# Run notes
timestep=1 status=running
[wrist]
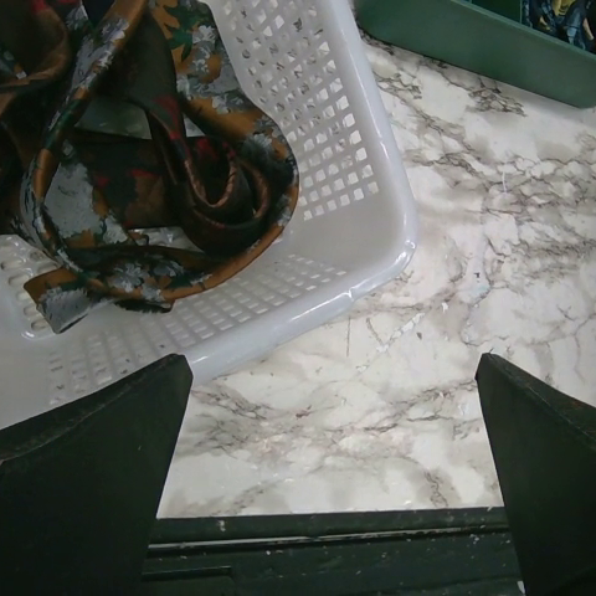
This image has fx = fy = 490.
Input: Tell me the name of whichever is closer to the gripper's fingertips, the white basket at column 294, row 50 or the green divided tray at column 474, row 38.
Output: The white basket
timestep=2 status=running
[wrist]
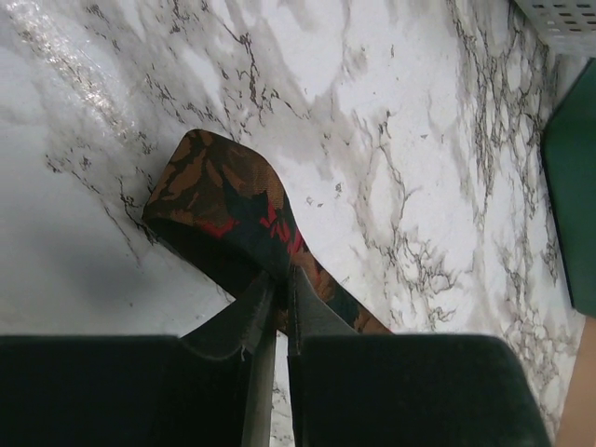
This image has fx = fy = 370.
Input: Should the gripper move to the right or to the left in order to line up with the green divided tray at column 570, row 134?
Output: Right
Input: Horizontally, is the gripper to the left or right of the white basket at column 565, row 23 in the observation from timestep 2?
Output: Left
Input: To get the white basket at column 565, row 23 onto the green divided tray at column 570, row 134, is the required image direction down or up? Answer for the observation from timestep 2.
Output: Down
